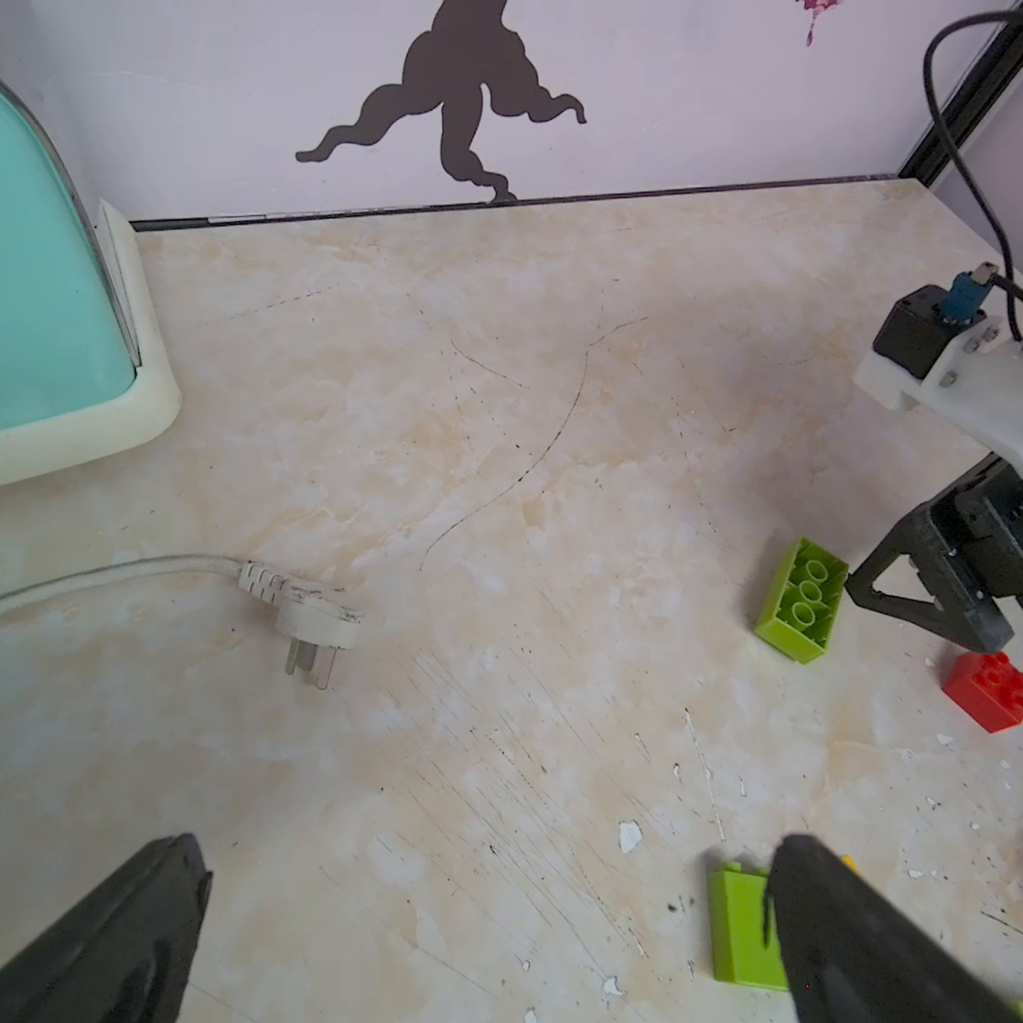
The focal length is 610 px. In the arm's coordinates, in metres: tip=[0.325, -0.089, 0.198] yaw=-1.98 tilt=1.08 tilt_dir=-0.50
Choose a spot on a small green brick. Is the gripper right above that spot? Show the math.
Small green brick: pixel (793, 627)
Where the gripper would land: (398, 939)
Offset right in the image ~ 0.204 m
Offset up in the image ~ 0.133 m
Image right, in the arm's axes = (cos(yaw), sin(yaw)) = (cos(-1.98), sin(-1.98)) = (-0.398, -0.917)
Image up, in the arm's axes = (-sin(yaw), cos(yaw)) = (0.917, -0.398)
Move = offset right * image right + offset up * image up = 0.204 * (-0.398, -0.917) + 0.133 * (0.917, -0.398) = (0.041, -0.240) m
Target = tip + move = (0.325, -0.089) + (0.041, -0.240) = (0.366, -0.329) m
Length of the move = sqrt(0.041**2 + (-0.240)**2) = 0.243 m
Lined up (within 0.02 m)? 0.243 >= 0.02, so no
